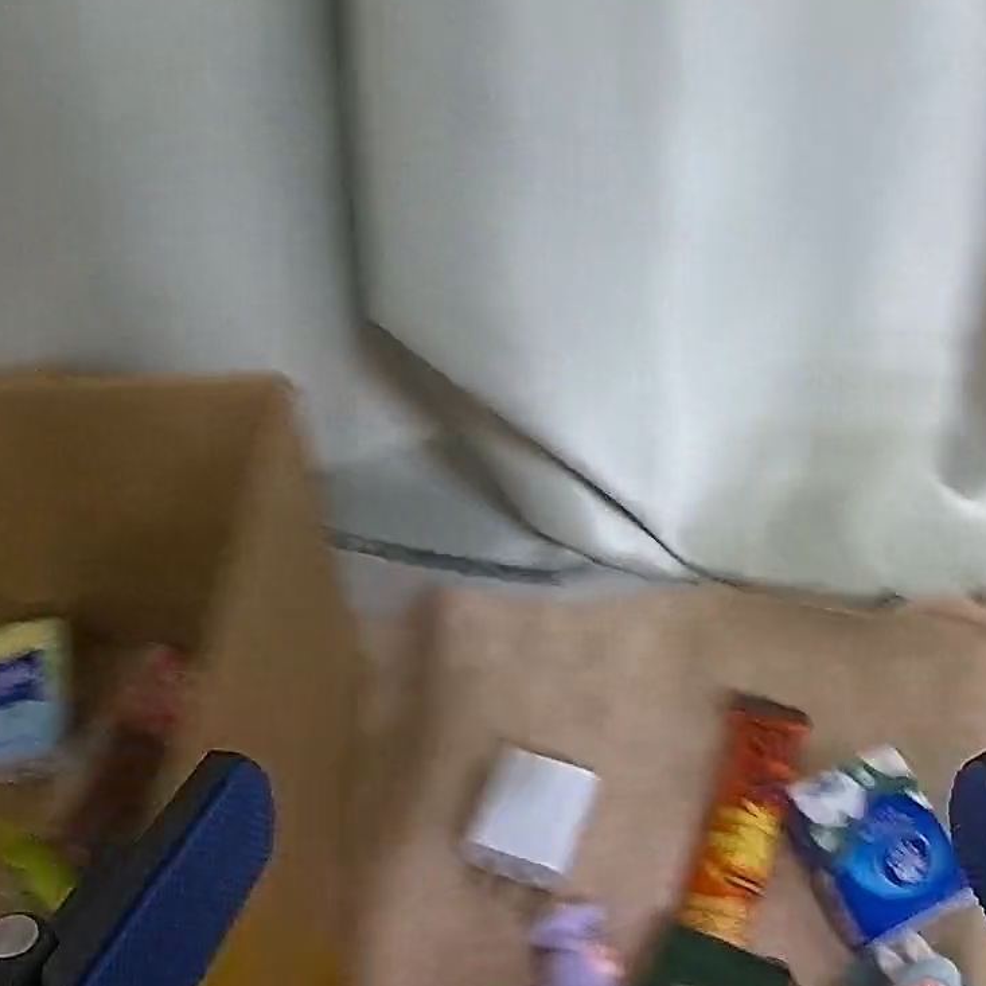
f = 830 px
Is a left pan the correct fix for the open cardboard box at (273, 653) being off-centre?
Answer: Yes.
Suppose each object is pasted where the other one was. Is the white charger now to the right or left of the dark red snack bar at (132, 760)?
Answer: Left.
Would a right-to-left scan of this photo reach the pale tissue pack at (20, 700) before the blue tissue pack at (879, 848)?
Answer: No.
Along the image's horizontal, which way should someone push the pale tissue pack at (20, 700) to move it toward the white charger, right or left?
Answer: Right.
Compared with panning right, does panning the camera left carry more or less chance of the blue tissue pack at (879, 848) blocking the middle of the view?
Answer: Less.
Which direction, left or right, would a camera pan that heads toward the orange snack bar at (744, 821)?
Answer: Right.
